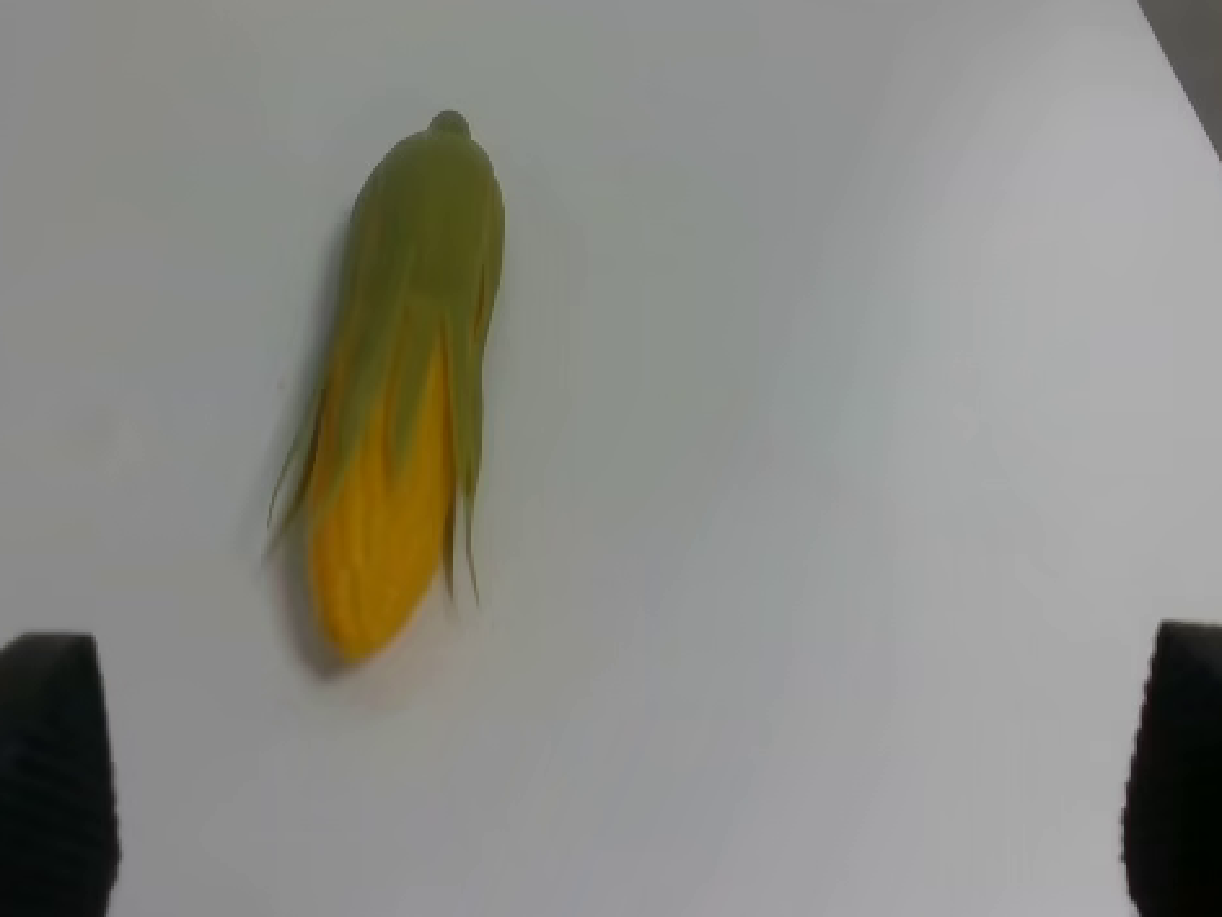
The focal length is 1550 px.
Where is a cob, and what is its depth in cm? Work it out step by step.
Position in the image: (399, 387)
Opposite edges: (314, 380), (484, 397)
Apparent size = sqrt((484 - 314)^2 + (397 - 380)^2) = 171 px
Real size ≈ 4.9 cm
Depth = focal length * real size / apparent size = 1550 * 4.9 / 171 = 44.4 cm
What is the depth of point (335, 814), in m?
0.397
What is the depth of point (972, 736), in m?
0.406
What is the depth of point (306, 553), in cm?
44.5
